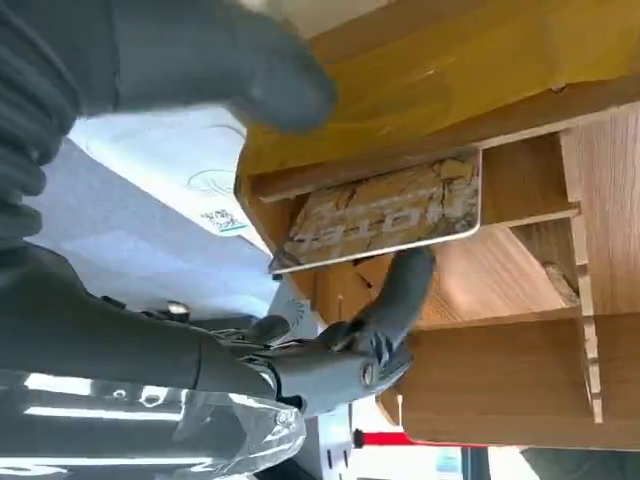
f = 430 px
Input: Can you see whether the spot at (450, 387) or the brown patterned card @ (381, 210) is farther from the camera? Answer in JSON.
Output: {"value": "spot at (450, 387)"}
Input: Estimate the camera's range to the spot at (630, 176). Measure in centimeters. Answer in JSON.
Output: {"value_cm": 15.7}
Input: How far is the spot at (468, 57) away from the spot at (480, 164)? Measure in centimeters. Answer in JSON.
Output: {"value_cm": 3.8}
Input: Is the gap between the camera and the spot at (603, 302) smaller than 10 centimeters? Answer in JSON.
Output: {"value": false}
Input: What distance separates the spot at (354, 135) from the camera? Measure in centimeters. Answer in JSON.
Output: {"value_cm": 14.0}
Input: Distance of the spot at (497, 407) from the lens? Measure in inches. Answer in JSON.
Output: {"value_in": 8.4}
